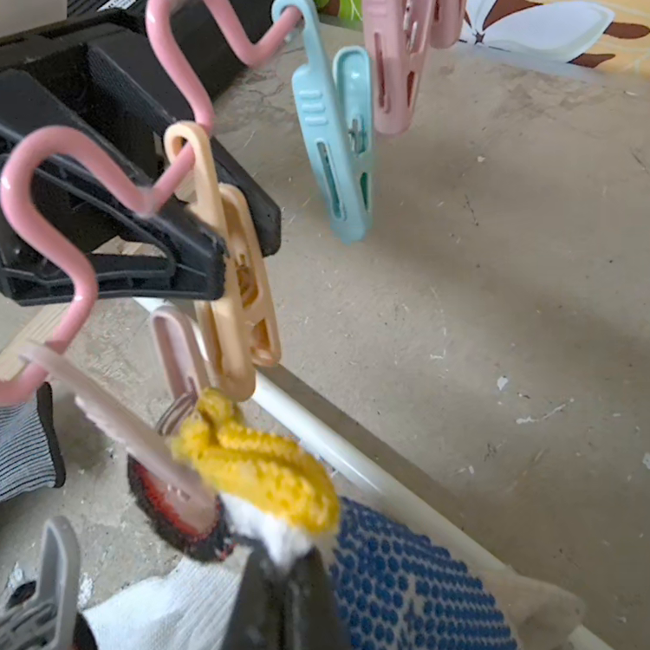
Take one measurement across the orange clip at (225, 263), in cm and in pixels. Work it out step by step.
Physical size: about 7.1 cm
Edge pixels: (194, 123), (253, 390)
Size in the image = sqrt((253 - 194)^2 + (390 - 123)^2) = 273 px
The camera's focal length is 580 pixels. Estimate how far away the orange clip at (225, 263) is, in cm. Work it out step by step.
Distance = focal length * physical size / size in the image = 580 * 7.1 / 273 = 15.1 cm
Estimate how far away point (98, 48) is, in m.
0.177
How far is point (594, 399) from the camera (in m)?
0.291
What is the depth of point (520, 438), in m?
0.291
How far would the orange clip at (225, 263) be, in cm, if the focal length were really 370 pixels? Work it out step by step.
Distance = focal length * physical size / size in the image = 370 * 7.1 / 273 = 9.6 cm
